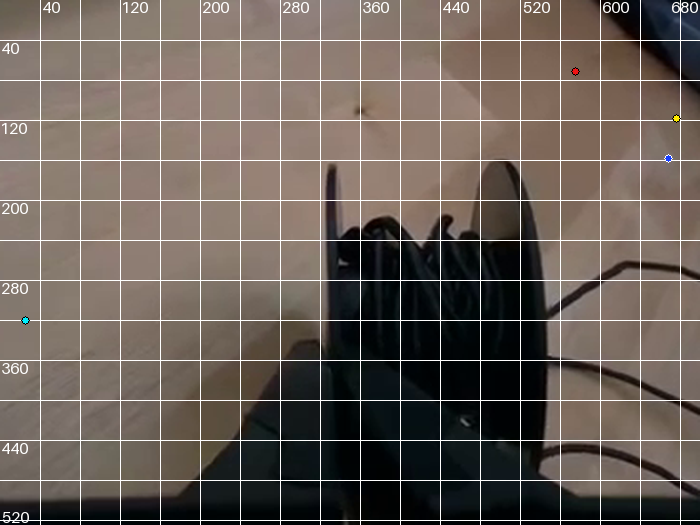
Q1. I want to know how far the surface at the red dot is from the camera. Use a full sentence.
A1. From the lens, the surface at the red dot is about 31.2 cm away.

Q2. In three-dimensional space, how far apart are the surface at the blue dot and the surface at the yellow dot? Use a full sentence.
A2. The vector from the surface at the blue dot to the surface at the yellow dot has a length of 4.2 cm.

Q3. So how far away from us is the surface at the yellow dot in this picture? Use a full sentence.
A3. The surface at the yellow dot is at a depth of 33.7 cm.

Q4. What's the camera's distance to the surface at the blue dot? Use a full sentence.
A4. The surface at the blue dot sits 30.8 cm from the camera.

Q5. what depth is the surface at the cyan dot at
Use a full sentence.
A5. Relative to the camera, the surface at the cyan dot sits at a depth of 12.8 cm.

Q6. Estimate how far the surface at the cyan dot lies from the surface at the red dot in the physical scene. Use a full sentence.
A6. Measured in 3D, the distance from the surface at the red dot to the surface at the cyan dot is 27.8 cm.

